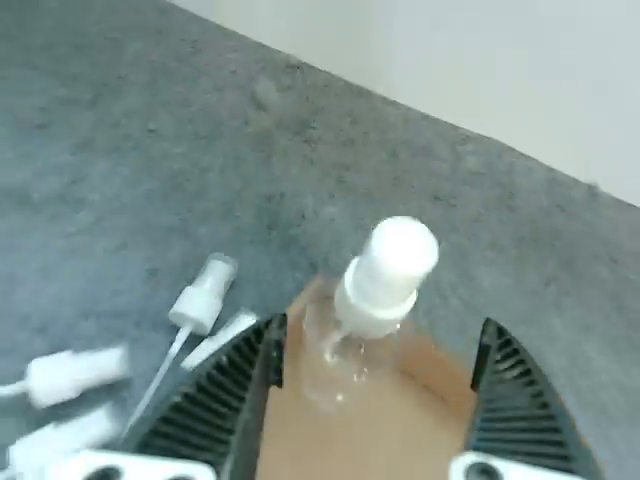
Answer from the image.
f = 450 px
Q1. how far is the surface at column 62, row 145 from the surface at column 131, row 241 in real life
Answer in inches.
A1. 3.4

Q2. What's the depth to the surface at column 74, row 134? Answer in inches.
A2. 11.5

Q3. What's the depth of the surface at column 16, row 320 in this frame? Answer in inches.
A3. 9.1

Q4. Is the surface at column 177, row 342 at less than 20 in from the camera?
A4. Yes.

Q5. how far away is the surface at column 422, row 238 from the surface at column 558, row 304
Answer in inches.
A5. 7.5

